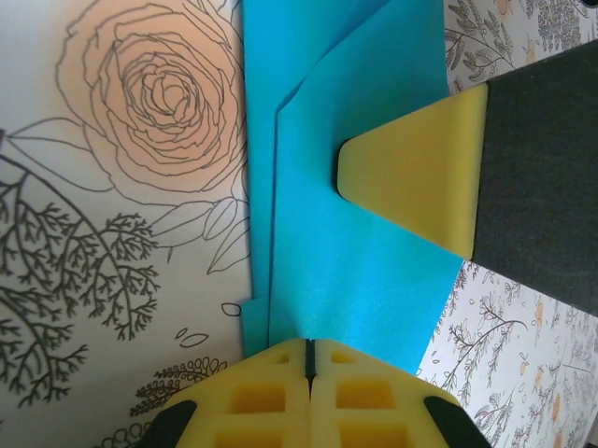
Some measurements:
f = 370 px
Q: Can you tell me the distance from the gripper's fingers to the paper at pixel (355, 281)?
A: 2.6 centimeters
